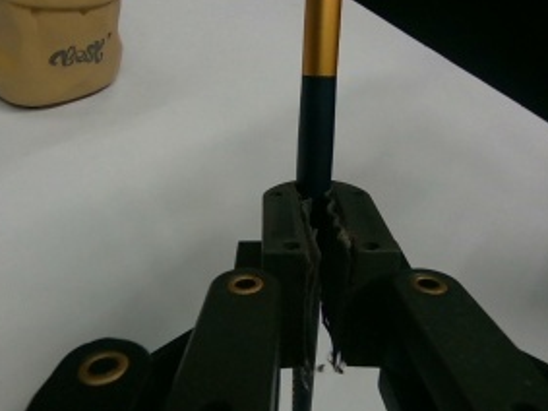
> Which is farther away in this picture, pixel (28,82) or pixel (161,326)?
Pixel (28,82)
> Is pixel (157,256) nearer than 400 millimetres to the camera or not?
Yes
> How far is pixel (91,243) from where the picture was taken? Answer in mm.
About 195 millimetres
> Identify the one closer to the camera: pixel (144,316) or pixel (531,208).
Pixel (144,316)
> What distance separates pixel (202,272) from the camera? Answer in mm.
About 203 millimetres
